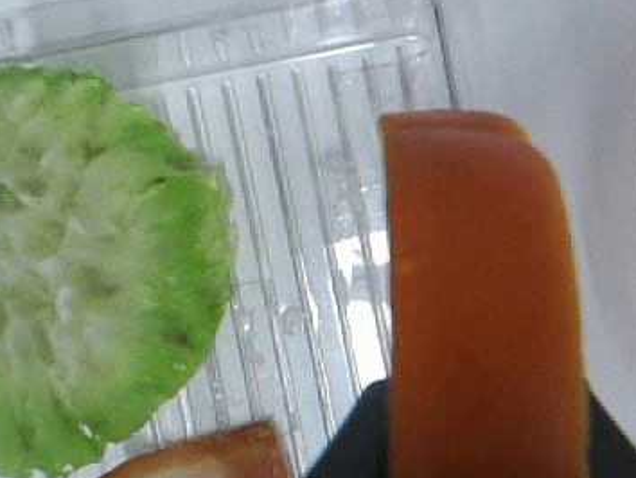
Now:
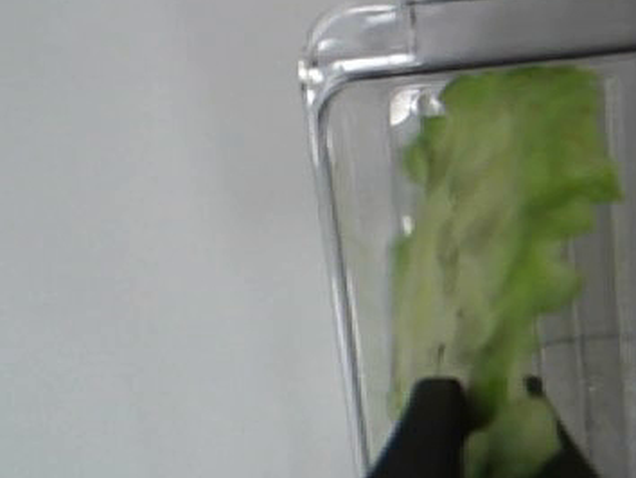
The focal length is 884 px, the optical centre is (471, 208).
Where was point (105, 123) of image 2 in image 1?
out of view
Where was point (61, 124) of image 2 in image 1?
out of view
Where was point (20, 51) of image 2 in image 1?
out of view
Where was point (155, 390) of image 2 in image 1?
out of view
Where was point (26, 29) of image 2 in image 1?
out of view
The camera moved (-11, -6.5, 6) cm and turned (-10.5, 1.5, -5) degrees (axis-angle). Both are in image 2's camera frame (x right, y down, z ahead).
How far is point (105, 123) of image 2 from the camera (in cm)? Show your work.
In image 1: out of view, so can't triangulate
Depth ≈ 20.6 cm
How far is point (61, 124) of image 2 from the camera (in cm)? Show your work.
In image 1: out of view, so can't triangulate
Depth ≈ 20.6 cm
